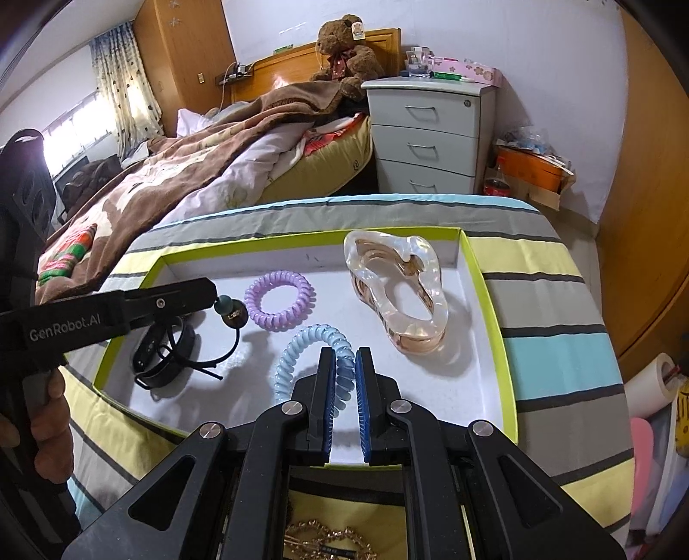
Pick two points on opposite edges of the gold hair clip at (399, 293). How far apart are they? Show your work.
Real span ≈ 7.7 cm
Opposite edges: (387, 233), (411, 353)
Span in the image = √((411 − 387)² + (353 − 233)²) = 122 px
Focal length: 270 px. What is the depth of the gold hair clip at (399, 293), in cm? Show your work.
Distance = focal length × real span ÷ span in the image = 270 × 7.7 ÷ 122 = 17.0 cm
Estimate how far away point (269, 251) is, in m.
0.208
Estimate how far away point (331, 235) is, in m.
0.194
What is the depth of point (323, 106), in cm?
83.0
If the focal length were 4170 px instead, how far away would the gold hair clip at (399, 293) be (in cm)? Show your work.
Distance = focal length × real span ÷ span in the image = 4170 × 7.7 ÷ 122 = 263.2 cm
